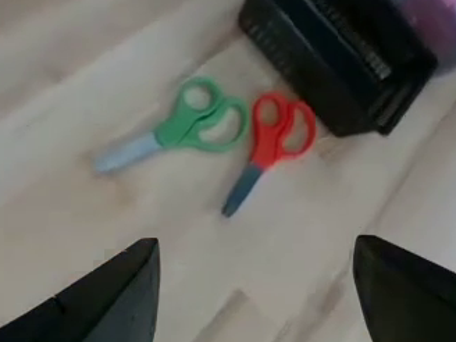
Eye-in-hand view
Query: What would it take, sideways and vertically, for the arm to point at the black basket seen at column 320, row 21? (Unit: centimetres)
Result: right: 8 cm, up: 5 cm
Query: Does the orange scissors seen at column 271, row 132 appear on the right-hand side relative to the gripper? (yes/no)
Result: yes
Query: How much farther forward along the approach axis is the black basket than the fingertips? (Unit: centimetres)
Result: approximately 34 cm
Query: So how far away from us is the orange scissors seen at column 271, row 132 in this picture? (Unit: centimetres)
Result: approximately 34 cm
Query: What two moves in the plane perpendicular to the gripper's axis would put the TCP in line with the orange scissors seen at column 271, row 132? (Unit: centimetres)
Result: right: 3 cm, down: 3 cm
